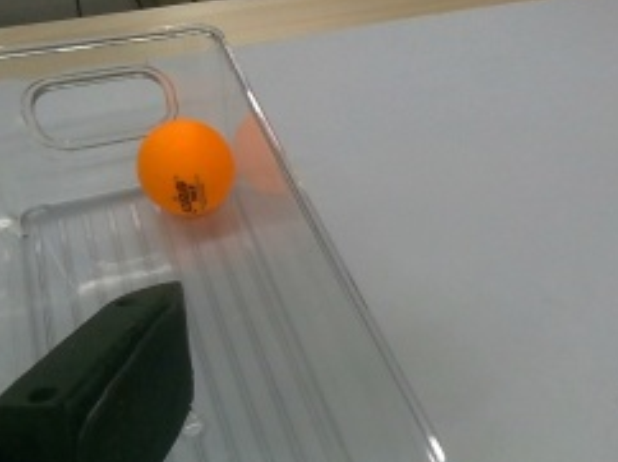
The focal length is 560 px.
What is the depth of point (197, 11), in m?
0.403
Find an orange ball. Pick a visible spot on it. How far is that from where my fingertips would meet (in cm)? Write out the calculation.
Where the fingertips would meet: pixel (405, 312), depth ≈ 11.4 cm
Orange ball: pixel (187, 167), depth ≈ 22.2 cm
Ahead = object depth - fingertip depth = 22.2 - 11.4 = 10.8 cm
Right of the fingertips ≈ -7.8 cm
Down from the fingertips ≈ -5.1 cm
Total distance = √(ahead² + right² + down²) = √(10.8² + (-7.8)² + (-5.1)²) = 14.3 cm
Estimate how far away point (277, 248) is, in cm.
24.5
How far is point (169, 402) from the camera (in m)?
0.087
